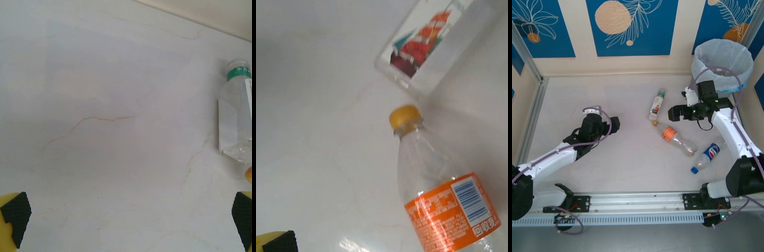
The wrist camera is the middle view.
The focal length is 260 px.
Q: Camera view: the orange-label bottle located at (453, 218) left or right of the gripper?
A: Should be right.
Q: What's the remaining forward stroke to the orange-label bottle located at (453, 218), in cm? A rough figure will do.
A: That'd be 9 centimeters.
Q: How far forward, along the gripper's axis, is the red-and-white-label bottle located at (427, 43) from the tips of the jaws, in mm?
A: Approximately 167 millimeters.
